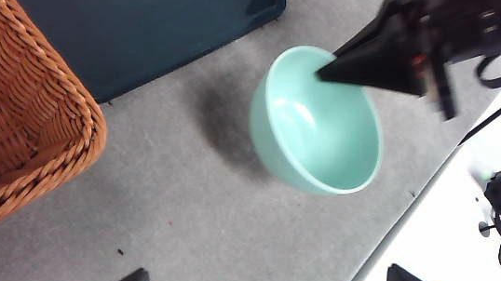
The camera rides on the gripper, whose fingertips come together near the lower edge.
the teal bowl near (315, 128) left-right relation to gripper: Right
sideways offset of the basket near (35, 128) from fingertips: Left by 6.4 inches
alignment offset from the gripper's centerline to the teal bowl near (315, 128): Right by 1.6 inches, then down by 1.0 inches
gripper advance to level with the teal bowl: 11.1 inches
